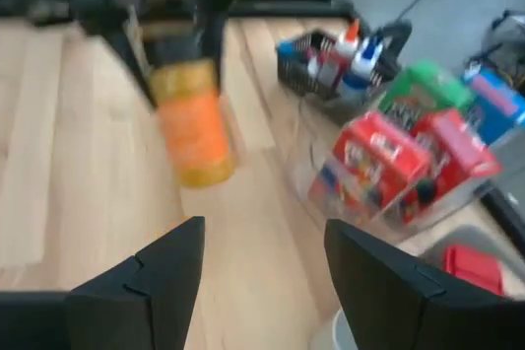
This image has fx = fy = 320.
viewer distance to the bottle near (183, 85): 21.6 centimeters
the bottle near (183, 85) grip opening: 4.5 centimeters
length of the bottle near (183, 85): 10.7 centimeters
